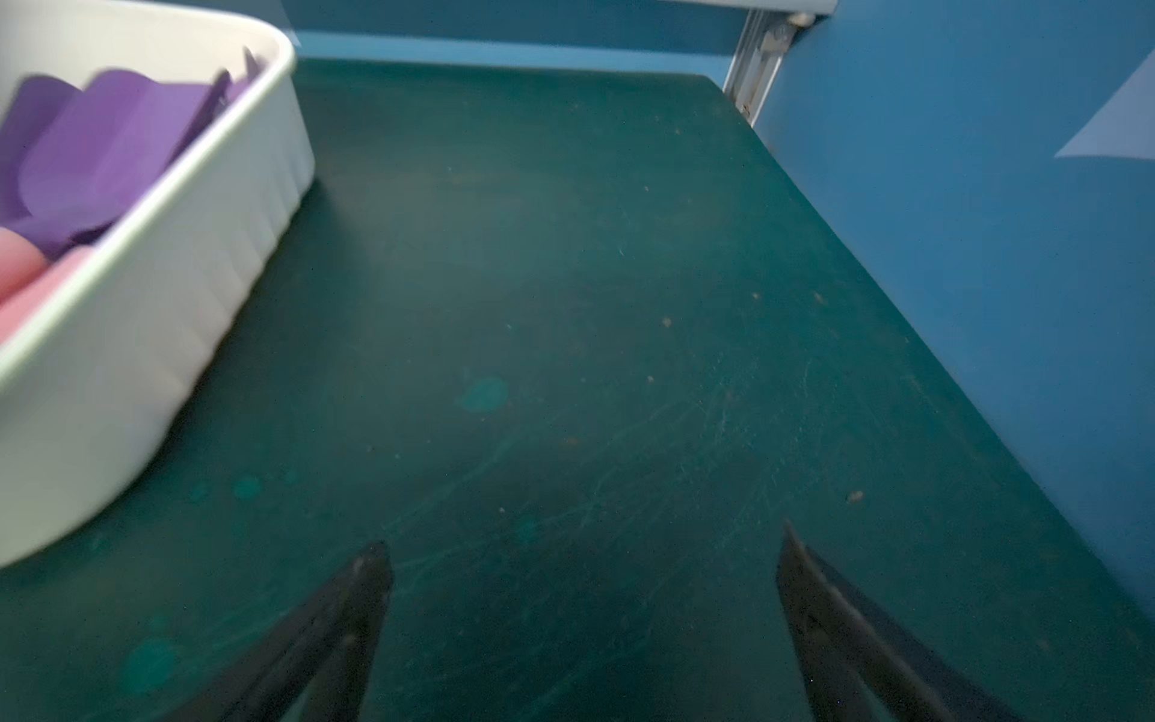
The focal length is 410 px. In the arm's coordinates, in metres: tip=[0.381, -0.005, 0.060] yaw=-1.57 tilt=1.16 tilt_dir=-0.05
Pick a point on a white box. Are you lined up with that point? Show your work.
White box: at (102, 364)
Going straight down, the gripper lands at: (560, 610)
Gap right in the picture ≈ -0.130 m
Gap up in the picture ≈ 0.041 m
Picture right, in the arm's axes = (cos(yaw), sin(yaw)) = (cos(-1.57), sin(-1.57)) = (0.001, -1.000)
Picture up, in the arm's axes = (-sin(yaw), cos(yaw)) = (1.000, 0.001)
Move = gap right × picture right + gap up × picture up = -0.130 × (0.001, -1.000) + 0.041 × (1.000, 0.001) = (0.041, 0.130) m
New position = tip + move = (0.381, -0.005) + (0.041, 0.130) = (0.422, 0.125) m
Length of the move = √(0.041² + 0.130²) = 0.136 m
Lined up (within 0.02 m)? 0.136 ≥ 0.02, so no
